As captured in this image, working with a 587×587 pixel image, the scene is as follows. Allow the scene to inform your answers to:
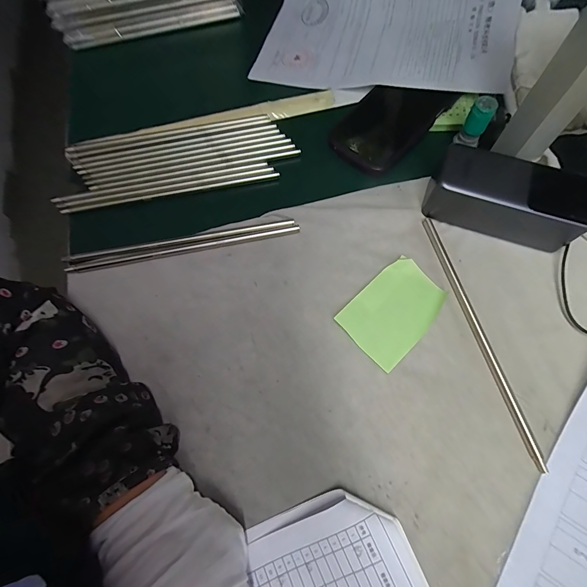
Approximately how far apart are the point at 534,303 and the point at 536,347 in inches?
1.52

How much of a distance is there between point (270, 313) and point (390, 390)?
4.74 inches

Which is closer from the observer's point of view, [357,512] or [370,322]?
[357,512]

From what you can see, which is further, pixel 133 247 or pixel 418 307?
pixel 133 247

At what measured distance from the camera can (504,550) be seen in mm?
232

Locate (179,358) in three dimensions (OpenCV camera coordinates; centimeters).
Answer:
(-10.0, 5.7, 28.9)

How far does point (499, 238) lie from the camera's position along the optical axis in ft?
1.054

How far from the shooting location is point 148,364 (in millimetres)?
288

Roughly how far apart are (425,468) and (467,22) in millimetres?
484

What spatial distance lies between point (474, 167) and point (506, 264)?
0.094 m

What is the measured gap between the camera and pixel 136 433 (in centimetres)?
22.5

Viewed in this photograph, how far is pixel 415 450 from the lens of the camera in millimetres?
256

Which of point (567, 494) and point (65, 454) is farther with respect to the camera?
point (567, 494)

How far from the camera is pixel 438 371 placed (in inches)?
10.80

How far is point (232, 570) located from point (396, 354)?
7.42 inches

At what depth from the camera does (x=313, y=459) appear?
0.258 metres

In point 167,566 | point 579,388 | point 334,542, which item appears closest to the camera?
point 167,566

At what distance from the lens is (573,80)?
23.3 centimetres

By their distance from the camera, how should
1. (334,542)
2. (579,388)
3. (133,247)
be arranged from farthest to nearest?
1. (133,247)
2. (579,388)
3. (334,542)

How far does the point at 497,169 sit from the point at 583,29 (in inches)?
3.87

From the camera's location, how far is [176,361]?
288 mm

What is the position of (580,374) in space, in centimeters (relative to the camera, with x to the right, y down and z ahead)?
(23.5, 6.7, 27.0)

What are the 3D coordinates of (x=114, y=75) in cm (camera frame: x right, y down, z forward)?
(-31.3, -38.1, 57.6)
